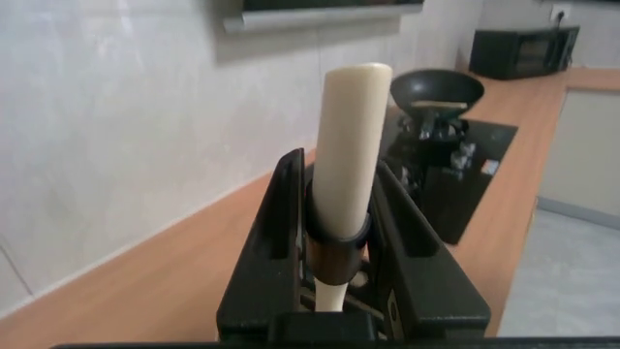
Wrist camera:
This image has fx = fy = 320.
1. what is distance of the surface at (577, 136) to the camera
1.39 m
2. What's the distance to the surface at (396, 138) from the camera position?
0.89 m
3. dist the surface at (396, 138) to the surface at (587, 128)?
1.09 m
4. From the camera's point of view, is the surface at (595, 284) or the surface at (472, 117) farther away?
the surface at (595, 284)
5. I want to know how far the surface at (578, 222) is from the camera.
1.60 m
